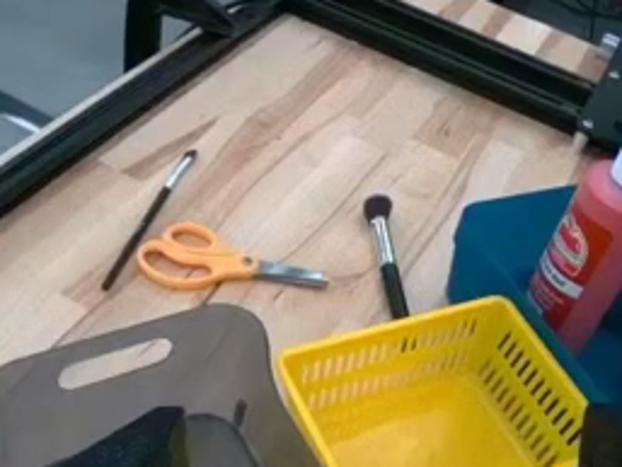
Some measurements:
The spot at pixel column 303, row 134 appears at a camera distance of 0.652m.
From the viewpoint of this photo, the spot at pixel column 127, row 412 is 0.406m away.
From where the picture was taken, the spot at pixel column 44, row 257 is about 0.506m away.
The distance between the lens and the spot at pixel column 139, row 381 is 0.397m.
